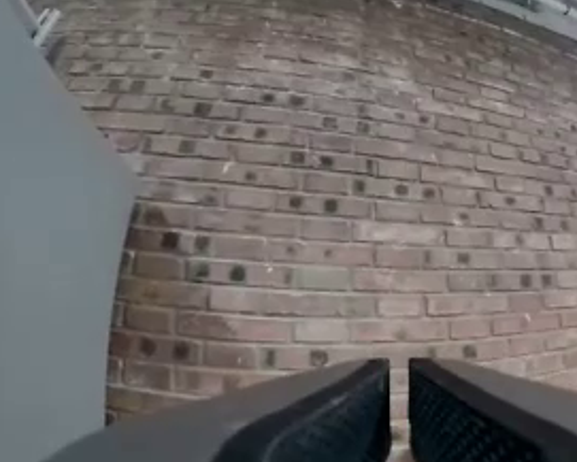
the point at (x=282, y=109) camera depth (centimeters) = 85
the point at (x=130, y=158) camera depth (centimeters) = 82
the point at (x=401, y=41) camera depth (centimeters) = 94
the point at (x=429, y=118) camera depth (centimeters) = 85
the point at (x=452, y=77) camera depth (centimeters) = 90
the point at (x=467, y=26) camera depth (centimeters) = 98
